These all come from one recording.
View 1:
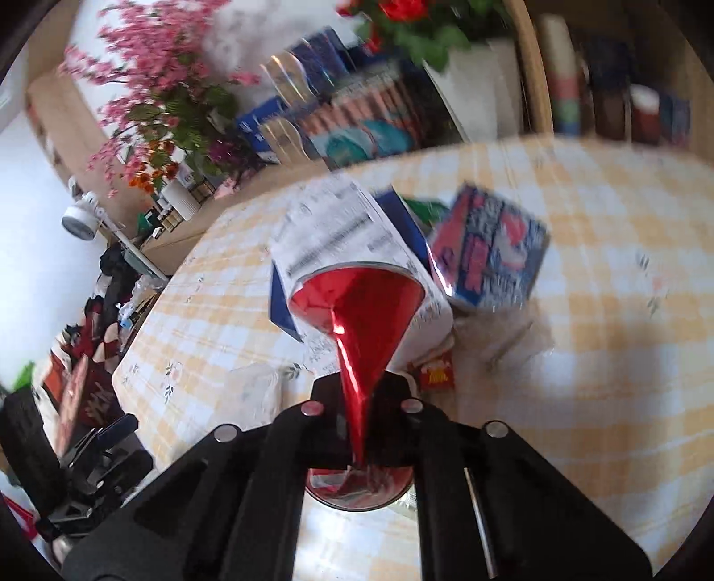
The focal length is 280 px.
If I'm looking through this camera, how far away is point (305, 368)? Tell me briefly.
236 mm or so.

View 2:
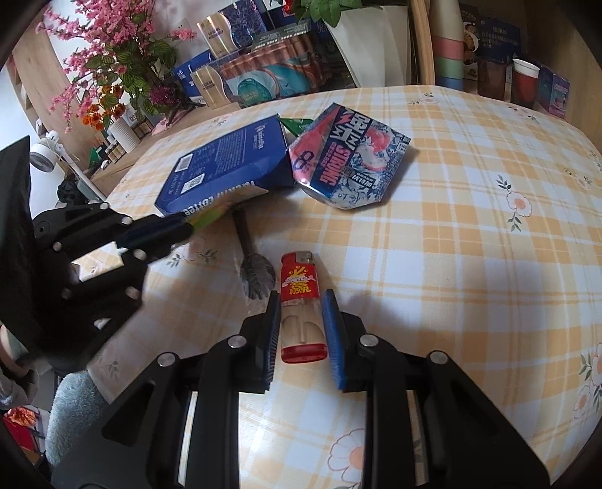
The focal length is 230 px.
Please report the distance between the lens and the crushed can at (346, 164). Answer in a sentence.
The crushed can at (346, 164) sits about 185 mm away.

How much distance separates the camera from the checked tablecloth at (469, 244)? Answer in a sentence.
It's 137 mm away.

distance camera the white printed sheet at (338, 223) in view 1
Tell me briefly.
Roughly 220 mm from the viewpoint.

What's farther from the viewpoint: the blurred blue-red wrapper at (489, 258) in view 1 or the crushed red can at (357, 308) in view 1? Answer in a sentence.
The blurred blue-red wrapper is more distant.

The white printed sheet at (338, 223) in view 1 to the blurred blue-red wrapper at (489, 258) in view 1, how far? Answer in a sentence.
That's roughly 123 mm.

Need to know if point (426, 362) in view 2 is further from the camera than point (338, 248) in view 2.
no

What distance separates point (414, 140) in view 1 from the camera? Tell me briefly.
Roughly 440 mm.

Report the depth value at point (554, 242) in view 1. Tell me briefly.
Depth: 206 mm.

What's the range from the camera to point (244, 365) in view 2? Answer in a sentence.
Its depth is about 71 mm.

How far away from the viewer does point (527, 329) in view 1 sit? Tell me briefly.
Looks like 164 mm.

